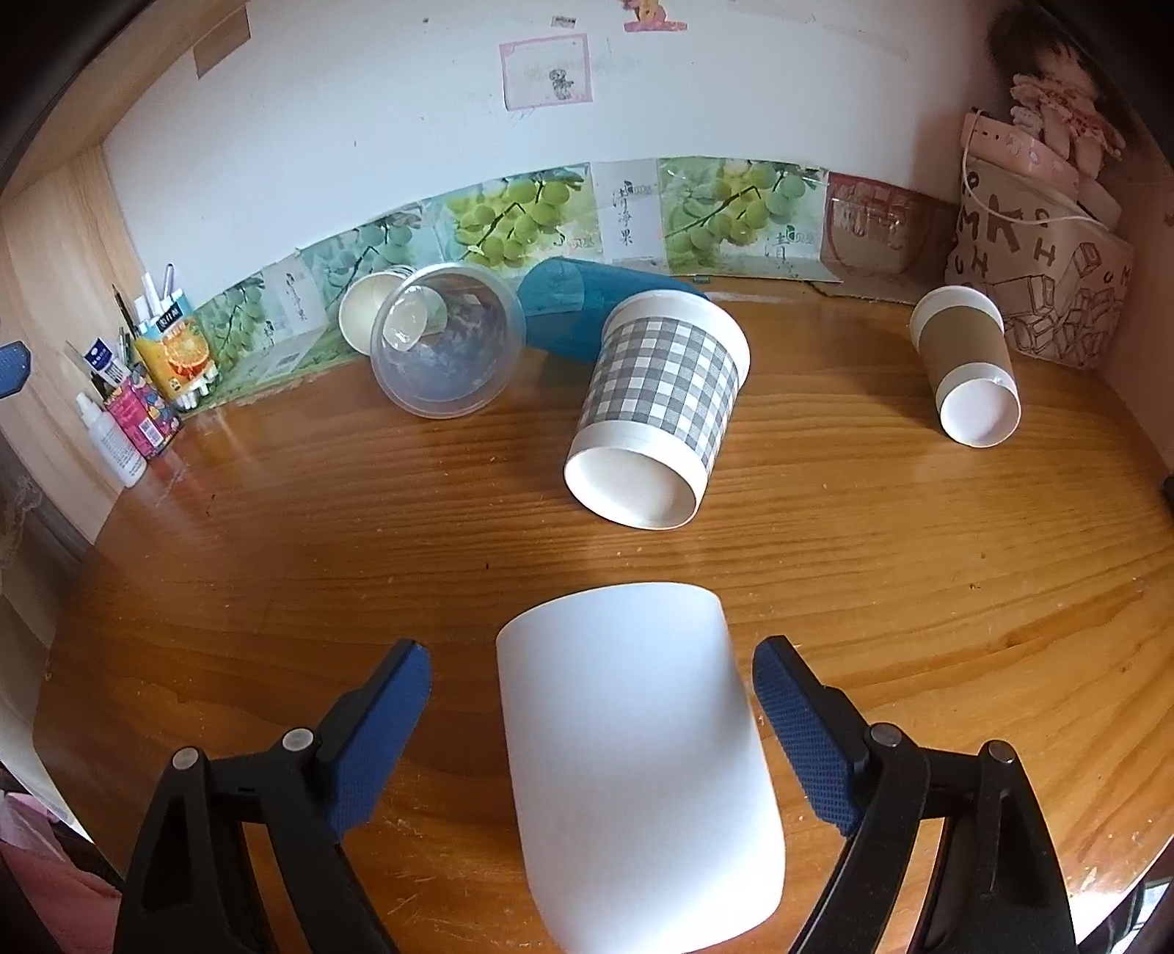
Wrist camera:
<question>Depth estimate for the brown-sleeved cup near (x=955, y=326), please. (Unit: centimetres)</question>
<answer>It's 17.9 cm away.</answer>
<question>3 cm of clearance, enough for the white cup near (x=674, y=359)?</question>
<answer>Nope.</answer>
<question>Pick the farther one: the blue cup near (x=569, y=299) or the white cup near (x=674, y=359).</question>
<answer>The blue cup is more distant.</answer>
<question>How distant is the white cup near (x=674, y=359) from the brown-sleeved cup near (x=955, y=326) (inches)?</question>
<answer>Just about 7.3 in.</answer>
